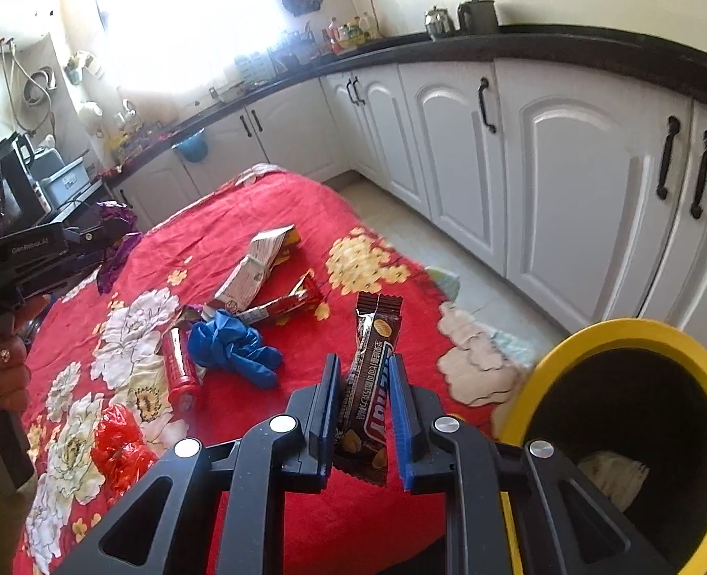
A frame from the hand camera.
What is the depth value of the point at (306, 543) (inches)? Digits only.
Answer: 5.4
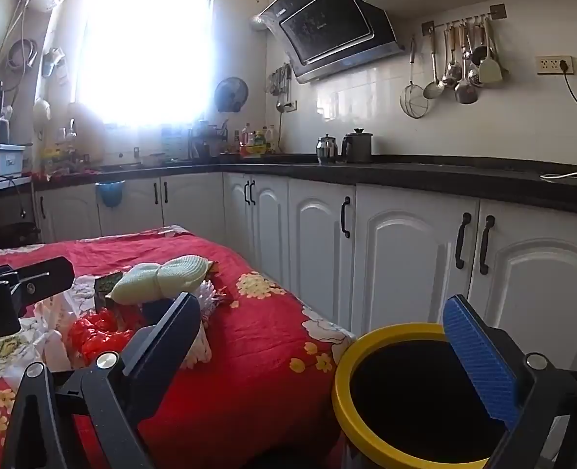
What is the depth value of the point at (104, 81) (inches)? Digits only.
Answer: 70.6
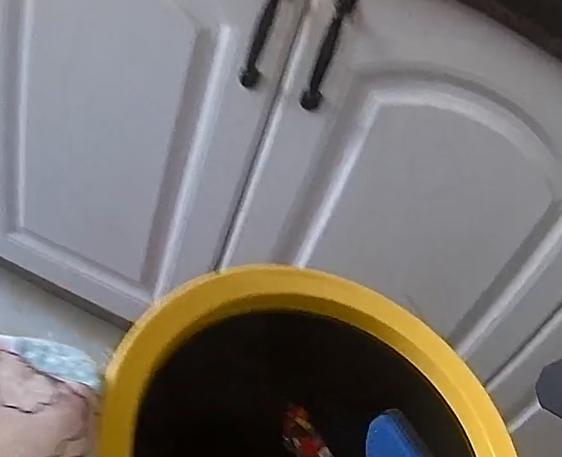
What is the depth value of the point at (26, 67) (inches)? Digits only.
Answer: 21.4
